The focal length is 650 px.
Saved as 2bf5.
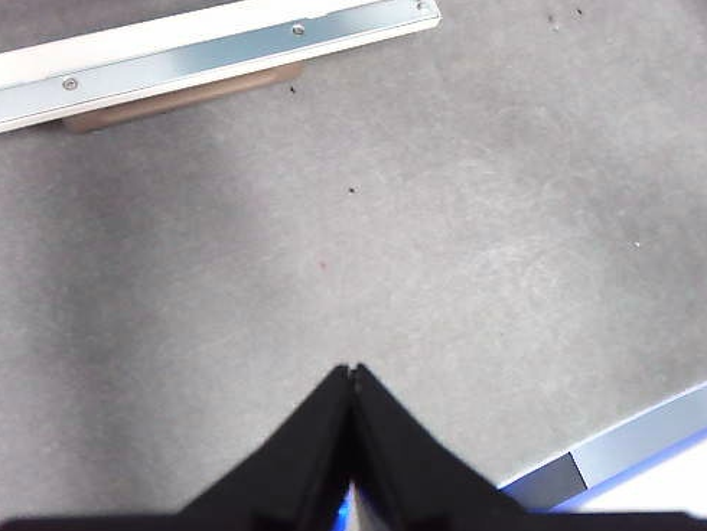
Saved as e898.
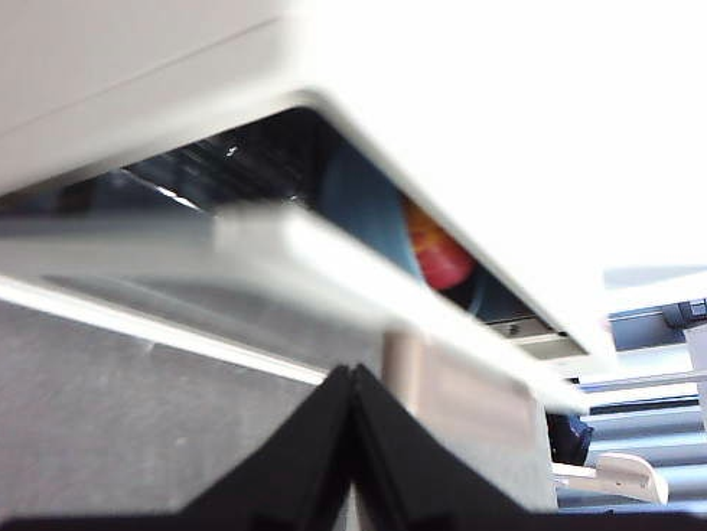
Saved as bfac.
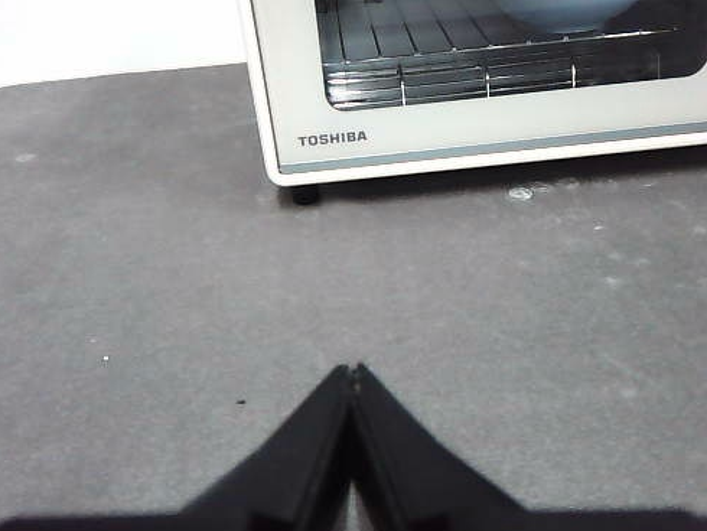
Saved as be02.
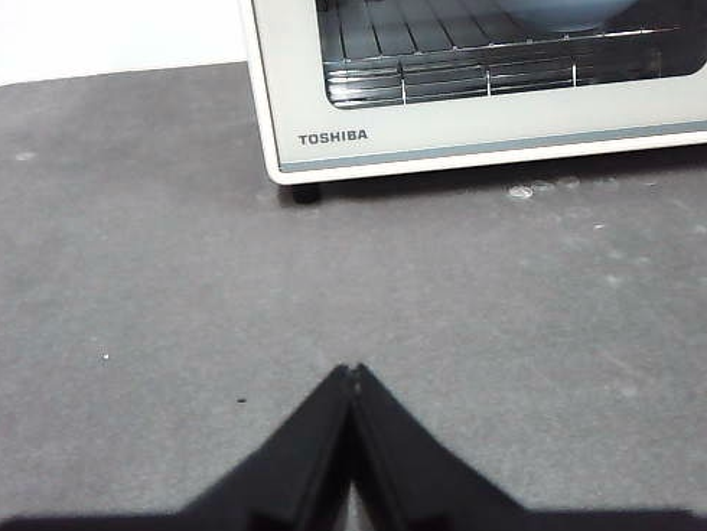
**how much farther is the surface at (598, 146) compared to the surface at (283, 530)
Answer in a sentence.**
Seen from the camera, the surface at (598, 146) lies further off than the surface at (283, 530) by about 33.0 cm.

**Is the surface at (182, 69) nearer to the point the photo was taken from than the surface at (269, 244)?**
No

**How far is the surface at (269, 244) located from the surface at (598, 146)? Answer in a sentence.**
The distance from the surface at (269, 244) to the surface at (598, 146) is 20.9 cm.

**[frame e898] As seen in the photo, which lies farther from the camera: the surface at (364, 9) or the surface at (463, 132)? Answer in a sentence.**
Between the surface at (364, 9) and the surface at (463, 132), the object deeper in the scene is the surface at (463, 132).

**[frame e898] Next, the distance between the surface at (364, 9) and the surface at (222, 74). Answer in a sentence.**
Going straight from the surface at (364, 9) to the surface at (222, 74) covers 3.8 cm.

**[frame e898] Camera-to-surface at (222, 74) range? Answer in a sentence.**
Along the camera's viewing axis, the surface at (222, 74) is 13.8 cm out.

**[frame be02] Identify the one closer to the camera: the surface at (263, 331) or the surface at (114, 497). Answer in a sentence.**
From the camera's viewpoint, the closer of the surface at (263, 331) and the surface at (114, 497) is the surface at (114, 497).

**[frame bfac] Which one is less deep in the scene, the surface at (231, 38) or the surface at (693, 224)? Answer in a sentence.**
Of the surface at (231, 38) and the surface at (693, 224), the lower depth value goes to the surface at (693, 224).

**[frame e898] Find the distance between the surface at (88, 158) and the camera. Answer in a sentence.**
The camera sees the surface at (88, 158) at a depth of 15.7 cm.

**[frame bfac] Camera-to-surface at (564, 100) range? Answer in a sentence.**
The distance between the lens and the surface at (564, 100) is 39.4 cm.

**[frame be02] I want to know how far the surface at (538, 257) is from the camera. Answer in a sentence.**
The distance between the lens and the surface at (538, 257) is 36.1 cm.

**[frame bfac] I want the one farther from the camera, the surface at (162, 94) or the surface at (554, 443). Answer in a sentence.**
Of the surface at (162, 94) and the surface at (554, 443), the more remote from the camera is the surface at (162, 94).

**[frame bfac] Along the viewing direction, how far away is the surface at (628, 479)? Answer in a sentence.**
The camera's distance to the surface at (628, 479) comes out to 24.2 cm.

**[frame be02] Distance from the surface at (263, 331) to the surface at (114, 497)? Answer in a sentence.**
The surface at (263, 331) lies at a distance from the surface at (114, 497) of about 10.4 cm.

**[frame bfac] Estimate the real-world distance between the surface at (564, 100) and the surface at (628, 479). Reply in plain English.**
Straight-line distance, the surface at (564, 100) to the surface at (628, 479): 23.5 cm.

